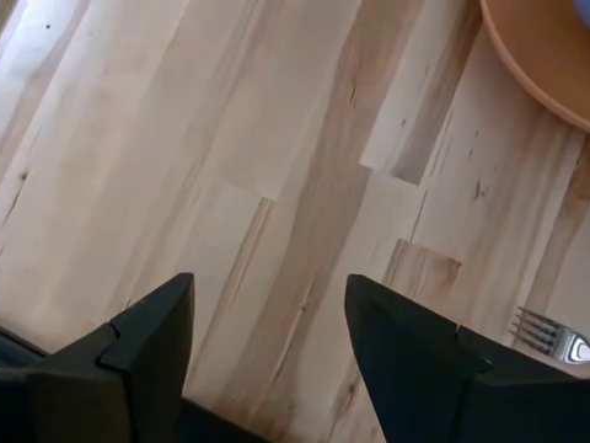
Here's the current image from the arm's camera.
<question>How far should you strafe to line up with the fork at (551, 337)? [centimeters]</question>
<answer>Right 19.2 centimeters.</answer>
<question>Up or down, and how much, to bring the fingers in line with the fork at (551, 337) in the wrist camera picture? [centimeters]</question>
<answer>Down 10.1 centimeters.</answer>
<question>What is the depth gap between the gripper fingertips and the fork at (551, 337), along the approach direction only? [centimeters]</question>
<answer>About 12.1 centimeters.</answer>
